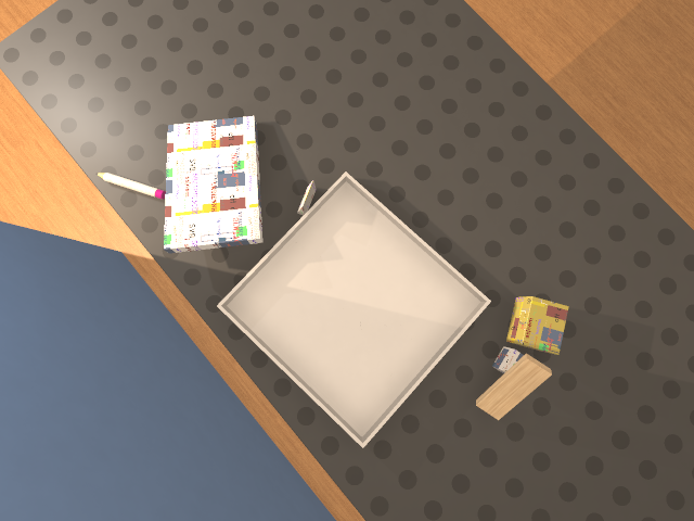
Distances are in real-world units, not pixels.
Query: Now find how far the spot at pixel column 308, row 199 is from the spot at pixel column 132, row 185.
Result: 294 millimeters
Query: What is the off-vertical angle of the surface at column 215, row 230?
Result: 79°
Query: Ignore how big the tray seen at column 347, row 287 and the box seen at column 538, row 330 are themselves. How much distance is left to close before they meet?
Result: 47 millimeters
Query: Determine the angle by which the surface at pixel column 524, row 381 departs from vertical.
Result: 54°
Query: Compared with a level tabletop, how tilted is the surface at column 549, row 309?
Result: 0°
